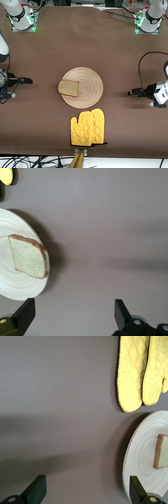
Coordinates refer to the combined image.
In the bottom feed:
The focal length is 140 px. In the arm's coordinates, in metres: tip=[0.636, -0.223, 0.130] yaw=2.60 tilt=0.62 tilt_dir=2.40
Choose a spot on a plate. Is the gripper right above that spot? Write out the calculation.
Plate: at (144, 456)
Spot straight below the gripper: (51, 445)
Gap right in the image ≈ 0.266 m
Gap up in the image ≈ -0.087 m
Image right, in the arm's axes = (cos(yaw), sin(yaw)) = (cos(2.60), sin(2.60)) = (-0.857, 0.516)
Image up, in the arm's axes = (-sin(yaw), cos(yaw)) = (-0.516, -0.857)
Move = gap right × image right + gap up × image up = 0.266 × (-0.857, 0.516) + (-0.087) × (-0.516, -0.857) = (-0.183, 0.212) m
Goal = tip + move = (0.636, -0.223) + (-0.183, 0.212) = (0.453, -0.011) m
Distance to move = √((-0.183)² + 0.212²) = 0.280 m
Lined up (within 0.02 m)? 0.280 ≥ 0.02, so no
